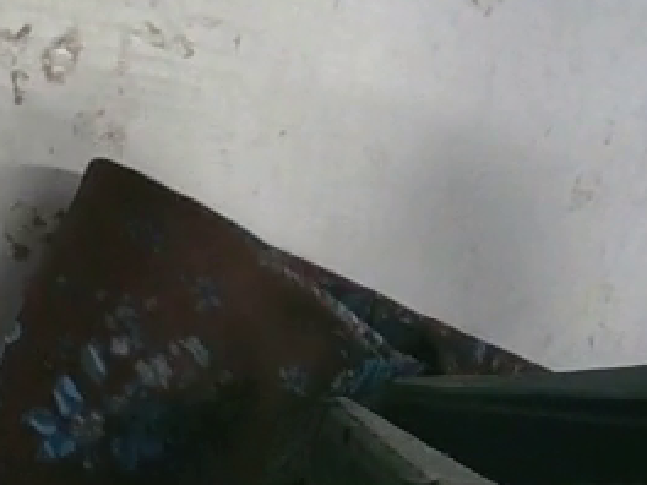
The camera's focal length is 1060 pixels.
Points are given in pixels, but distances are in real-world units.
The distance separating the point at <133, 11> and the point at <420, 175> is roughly 4.1 inches.
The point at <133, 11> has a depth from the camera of 8.1 inches.
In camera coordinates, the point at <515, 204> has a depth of 12.8 inches.
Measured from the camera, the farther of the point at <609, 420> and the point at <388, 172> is the point at <388, 172>.
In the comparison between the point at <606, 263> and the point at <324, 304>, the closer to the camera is the point at <324, 304>.
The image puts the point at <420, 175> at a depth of 11.3 inches.
